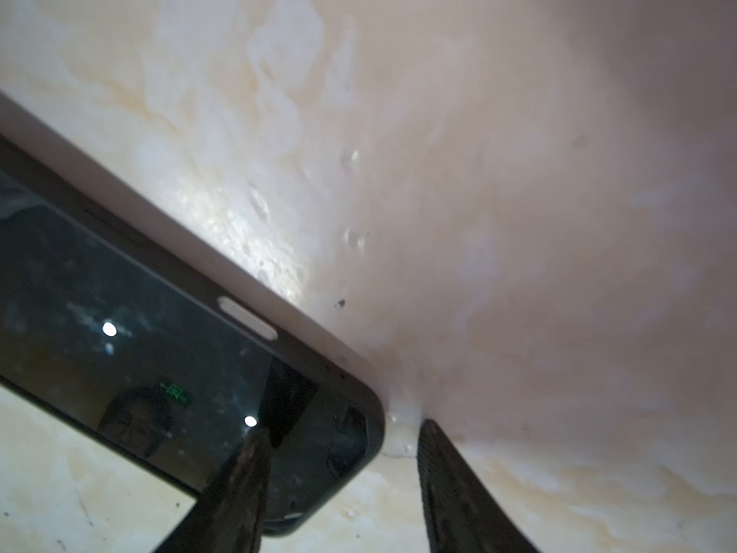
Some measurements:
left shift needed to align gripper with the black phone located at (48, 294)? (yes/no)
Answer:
yes
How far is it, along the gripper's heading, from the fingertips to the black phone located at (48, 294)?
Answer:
Approximately 1.6 centimeters.
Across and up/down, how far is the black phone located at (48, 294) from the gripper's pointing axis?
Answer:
Left by 8.5 centimeters and up by 3.9 centimeters.
